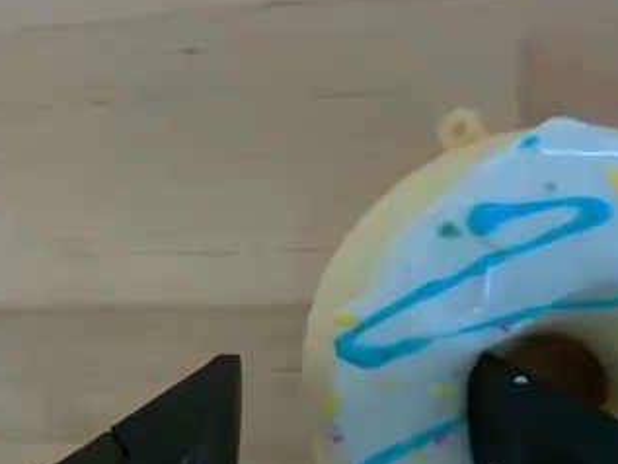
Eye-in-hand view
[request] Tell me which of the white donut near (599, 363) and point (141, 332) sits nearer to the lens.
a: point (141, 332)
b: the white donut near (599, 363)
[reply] b: the white donut near (599, 363)
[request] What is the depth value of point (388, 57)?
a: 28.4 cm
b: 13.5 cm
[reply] b: 13.5 cm
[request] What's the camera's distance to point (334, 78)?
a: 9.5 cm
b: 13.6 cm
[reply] b: 13.6 cm
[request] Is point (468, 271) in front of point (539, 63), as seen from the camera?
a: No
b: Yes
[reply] b: Yes
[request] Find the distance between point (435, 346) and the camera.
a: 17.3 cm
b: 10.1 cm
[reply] b: 10.1 cm
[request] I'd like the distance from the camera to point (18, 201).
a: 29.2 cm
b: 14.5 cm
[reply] b: 14.5 cm
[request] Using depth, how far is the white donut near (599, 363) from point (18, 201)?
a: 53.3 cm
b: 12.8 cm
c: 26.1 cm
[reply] b: 12.8 cm
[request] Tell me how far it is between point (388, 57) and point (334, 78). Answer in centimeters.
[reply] 1.2 cm.
